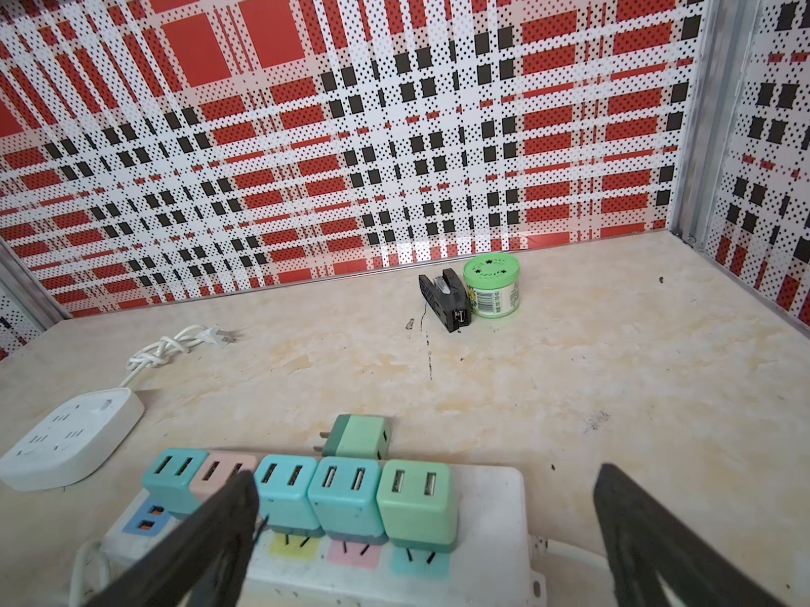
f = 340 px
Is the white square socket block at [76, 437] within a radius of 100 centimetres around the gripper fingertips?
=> Yes
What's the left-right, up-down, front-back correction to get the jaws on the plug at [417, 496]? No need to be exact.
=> 0 centimetres to the left, 8 centimetres down, 5 centimetres forward
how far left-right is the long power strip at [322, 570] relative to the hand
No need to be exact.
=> 6 centimetres to the left
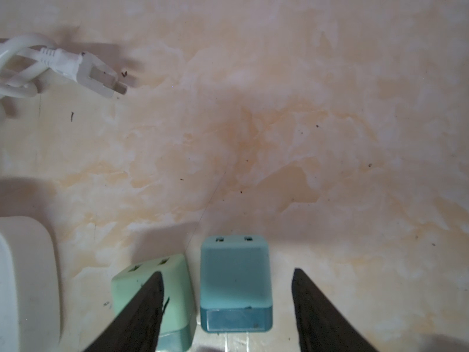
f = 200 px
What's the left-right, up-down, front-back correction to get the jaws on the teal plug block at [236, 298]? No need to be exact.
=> 1 centimetre to the right, 2 centimetres down, 1 centimetre forward
